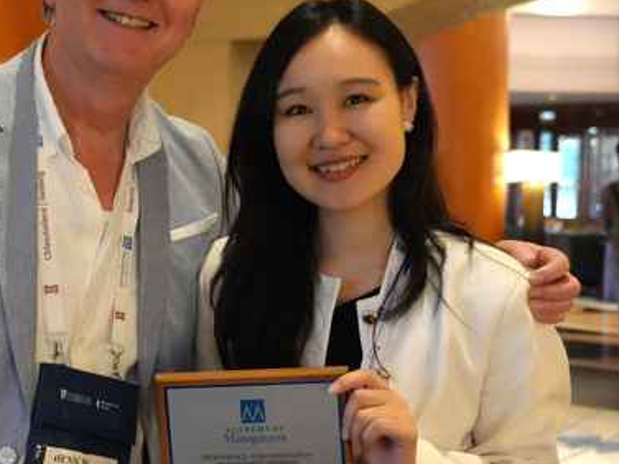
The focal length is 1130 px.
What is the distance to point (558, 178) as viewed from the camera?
46.4ft

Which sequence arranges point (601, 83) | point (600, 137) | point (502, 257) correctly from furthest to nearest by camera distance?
1. point (600, 137)
2. point (601, 83)
3. point (502, 257)

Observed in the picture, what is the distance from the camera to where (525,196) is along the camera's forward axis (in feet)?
47.0

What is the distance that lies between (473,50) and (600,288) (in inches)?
180

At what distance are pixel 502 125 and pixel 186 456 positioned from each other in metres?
12.1

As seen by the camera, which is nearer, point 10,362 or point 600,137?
point 10,362

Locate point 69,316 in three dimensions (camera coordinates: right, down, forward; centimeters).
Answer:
(-37, 13, 171)

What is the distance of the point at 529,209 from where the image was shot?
558 inches

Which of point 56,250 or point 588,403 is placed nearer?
point 56,250

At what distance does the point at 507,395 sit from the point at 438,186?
39 cm

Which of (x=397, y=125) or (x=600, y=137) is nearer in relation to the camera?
(x=397, y=125)

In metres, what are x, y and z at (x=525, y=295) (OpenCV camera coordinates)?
(0.32, 0.09, 1.69)

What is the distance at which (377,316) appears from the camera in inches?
66.6

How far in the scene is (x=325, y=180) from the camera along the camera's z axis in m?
1.70

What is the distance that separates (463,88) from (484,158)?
843mm

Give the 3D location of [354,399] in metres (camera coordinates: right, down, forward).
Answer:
(0.06, 0.22, 1.48)

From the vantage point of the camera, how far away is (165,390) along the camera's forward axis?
1562mm

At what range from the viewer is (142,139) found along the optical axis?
1868 millimetres

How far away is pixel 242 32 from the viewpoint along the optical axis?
7608 millimetres

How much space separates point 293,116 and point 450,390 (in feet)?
1.55

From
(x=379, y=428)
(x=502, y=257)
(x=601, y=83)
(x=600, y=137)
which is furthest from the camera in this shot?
(x=600, y=137)

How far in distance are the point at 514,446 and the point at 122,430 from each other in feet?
1.91

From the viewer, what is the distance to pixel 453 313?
1.66m
